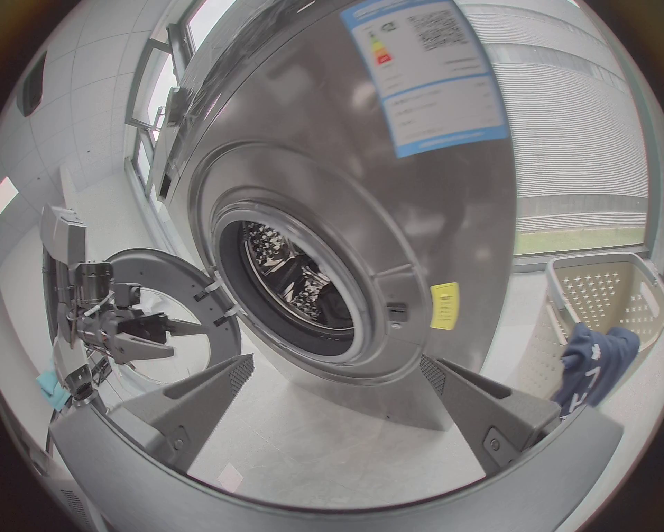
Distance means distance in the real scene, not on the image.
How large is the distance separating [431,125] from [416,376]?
28.1 cm

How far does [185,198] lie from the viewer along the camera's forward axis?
0.254 metres

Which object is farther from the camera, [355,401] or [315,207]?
[355,401]

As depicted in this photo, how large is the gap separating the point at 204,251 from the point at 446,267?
0.433m

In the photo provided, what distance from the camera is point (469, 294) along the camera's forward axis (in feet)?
0.397

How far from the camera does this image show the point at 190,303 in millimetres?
338

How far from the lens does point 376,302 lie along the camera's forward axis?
0.184 metres

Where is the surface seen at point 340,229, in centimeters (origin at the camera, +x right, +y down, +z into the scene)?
(0.7, -3.2, 15.8)

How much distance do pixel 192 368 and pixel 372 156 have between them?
1.779ft

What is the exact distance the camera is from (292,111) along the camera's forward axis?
10.6 cm

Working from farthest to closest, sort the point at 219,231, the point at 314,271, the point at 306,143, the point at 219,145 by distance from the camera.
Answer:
the point at 314,271 → the point at 219,231 → the point at 219,145 → the point at 306,143

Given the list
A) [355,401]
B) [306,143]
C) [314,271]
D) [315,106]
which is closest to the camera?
[315,106]

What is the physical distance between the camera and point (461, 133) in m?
0.072

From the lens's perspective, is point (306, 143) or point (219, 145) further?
point (219, 145)

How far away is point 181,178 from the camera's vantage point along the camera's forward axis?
223 millimetres

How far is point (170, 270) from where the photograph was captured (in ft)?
1.004

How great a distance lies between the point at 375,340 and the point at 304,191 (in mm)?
195

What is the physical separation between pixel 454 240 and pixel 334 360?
291 millimetres

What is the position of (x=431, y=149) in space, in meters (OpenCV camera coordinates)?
(0.058, -0.068, 0.085)

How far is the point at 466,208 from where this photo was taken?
0.093 m

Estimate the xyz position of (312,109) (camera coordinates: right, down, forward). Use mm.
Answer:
(-14, -109, 100)

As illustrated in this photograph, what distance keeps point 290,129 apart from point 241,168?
0.279ft

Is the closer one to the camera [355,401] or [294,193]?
[294,193]
